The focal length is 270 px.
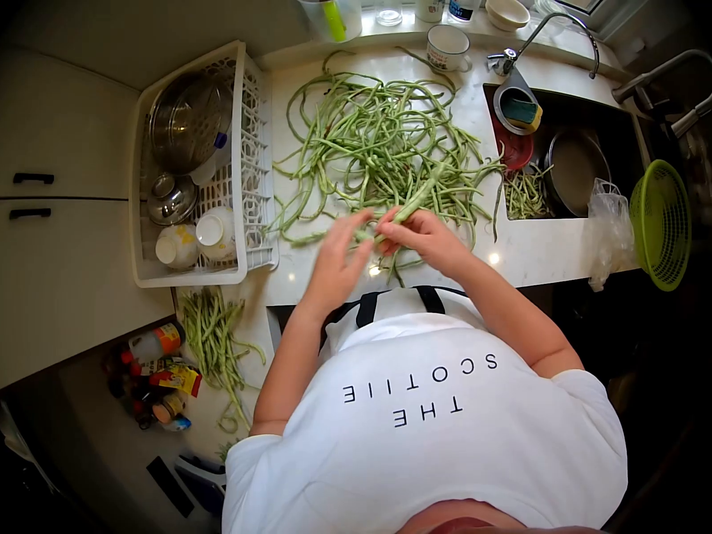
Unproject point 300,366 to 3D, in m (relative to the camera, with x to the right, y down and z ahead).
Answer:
(-0.076, 0.137, 0.352)

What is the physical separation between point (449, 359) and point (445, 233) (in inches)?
6.71

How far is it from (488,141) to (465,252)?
1.070 ft

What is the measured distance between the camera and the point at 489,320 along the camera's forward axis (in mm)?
356

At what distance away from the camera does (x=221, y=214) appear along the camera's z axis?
1.597ft

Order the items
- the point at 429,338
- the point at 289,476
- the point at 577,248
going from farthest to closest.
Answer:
the point at 577,248 > the point at 429,338 > the point at 289,476

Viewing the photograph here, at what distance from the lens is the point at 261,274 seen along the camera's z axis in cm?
60.5

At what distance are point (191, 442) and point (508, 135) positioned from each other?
5.080 ft

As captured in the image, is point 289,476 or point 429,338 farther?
point 429,338

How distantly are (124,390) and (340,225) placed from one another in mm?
845

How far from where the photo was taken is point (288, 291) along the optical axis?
0.598 metres

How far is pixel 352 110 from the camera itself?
1.732 ft

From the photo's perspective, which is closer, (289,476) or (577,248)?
(289,476)

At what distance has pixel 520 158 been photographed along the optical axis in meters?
0.664

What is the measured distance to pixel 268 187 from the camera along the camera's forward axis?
0.564 metres

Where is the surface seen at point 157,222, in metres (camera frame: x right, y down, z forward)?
(-0.480, -0.106, 0.525)

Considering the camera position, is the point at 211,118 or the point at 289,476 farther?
the point at 211,118

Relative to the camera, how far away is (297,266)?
1.929ft

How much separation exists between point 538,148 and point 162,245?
1.112 meters

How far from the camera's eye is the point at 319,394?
0.252m

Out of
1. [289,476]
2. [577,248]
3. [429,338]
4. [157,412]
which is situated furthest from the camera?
[157,412]

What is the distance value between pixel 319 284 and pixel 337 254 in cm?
4.5

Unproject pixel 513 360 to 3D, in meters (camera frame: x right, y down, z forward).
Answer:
(0.156, 0.093, 0.225)
